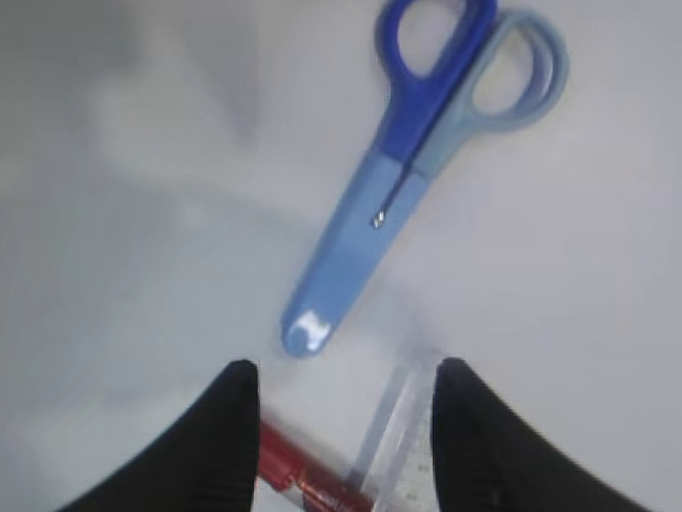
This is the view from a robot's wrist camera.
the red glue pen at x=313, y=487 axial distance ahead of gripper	4.7 centimeters
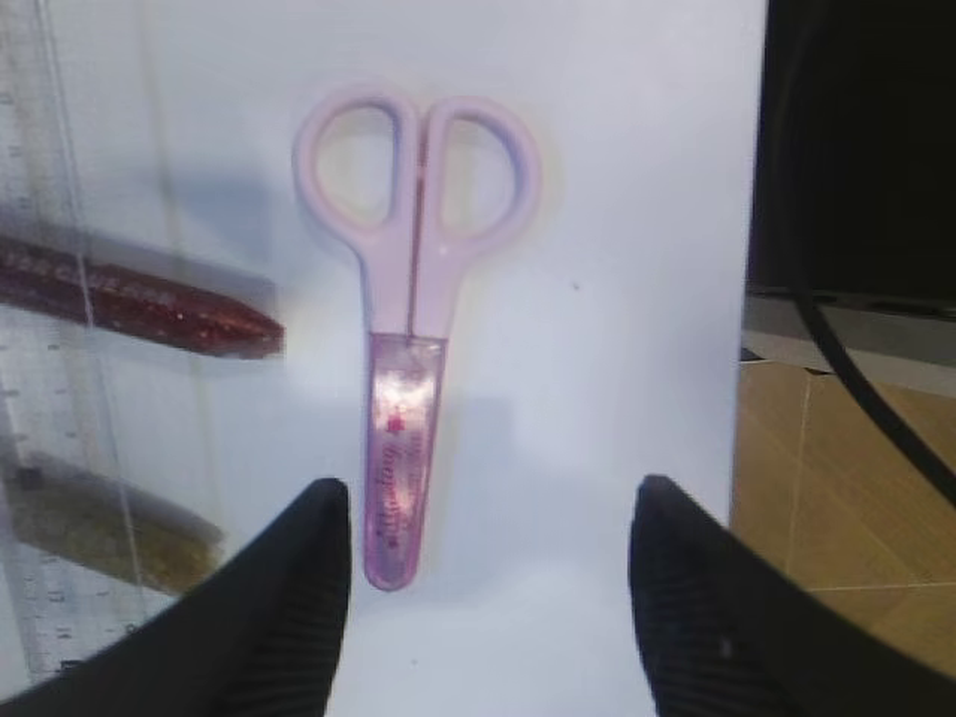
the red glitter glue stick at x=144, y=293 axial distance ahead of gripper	4.9 centimeters
